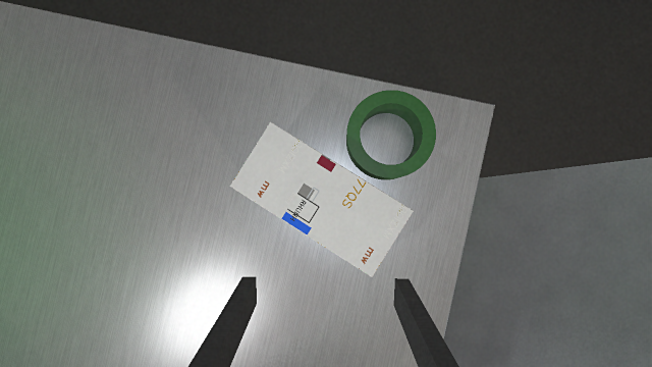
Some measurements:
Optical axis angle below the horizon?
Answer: 87°.
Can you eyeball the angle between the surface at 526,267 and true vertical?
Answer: 0°.
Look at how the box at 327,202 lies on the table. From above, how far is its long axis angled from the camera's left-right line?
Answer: 32°.
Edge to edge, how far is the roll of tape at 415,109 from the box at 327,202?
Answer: 13 mm.
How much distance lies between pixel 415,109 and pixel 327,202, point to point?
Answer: 158 mm.
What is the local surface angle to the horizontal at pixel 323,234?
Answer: 0°.
